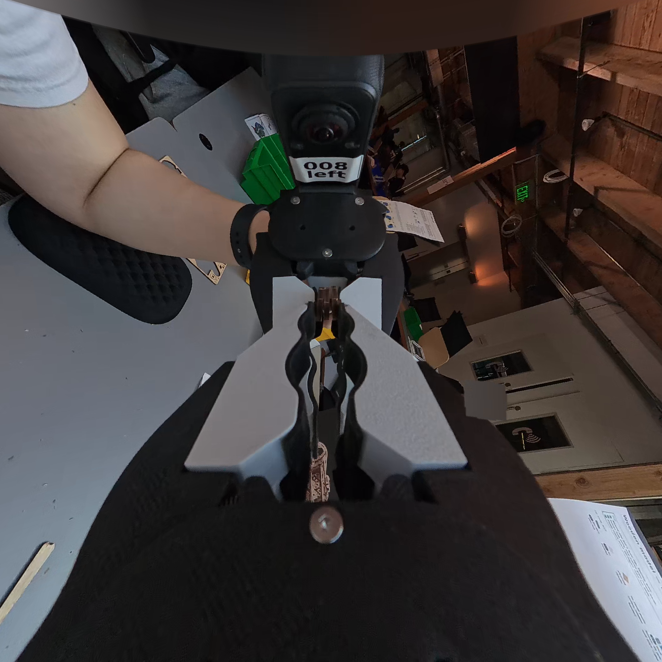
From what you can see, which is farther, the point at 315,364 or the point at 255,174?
the point at 255,174

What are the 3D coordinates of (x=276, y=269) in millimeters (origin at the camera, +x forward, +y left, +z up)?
(166, 33, 37)

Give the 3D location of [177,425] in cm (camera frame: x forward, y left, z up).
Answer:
(7.3, 4.0, -2.5)

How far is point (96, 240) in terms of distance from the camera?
1.056ft

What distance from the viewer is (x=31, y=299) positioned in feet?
0.879

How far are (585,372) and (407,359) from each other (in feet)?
17.794

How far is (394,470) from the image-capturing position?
0.215 feet

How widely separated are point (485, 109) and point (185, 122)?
5.235 metres

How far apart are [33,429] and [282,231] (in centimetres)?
28.0

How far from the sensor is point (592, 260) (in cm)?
424.4

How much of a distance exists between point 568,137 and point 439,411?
19.448ft

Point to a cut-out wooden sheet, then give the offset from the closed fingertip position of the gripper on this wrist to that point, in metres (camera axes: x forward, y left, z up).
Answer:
(211, 273), offset (0.339, 0.210, 0.088)

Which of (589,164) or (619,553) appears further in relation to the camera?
(589,164)

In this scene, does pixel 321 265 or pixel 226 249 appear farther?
pixel 226 249

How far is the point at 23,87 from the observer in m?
0.209

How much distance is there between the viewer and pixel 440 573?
0.044 m

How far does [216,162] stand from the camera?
640 mm

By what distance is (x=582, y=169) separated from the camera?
3730 mm
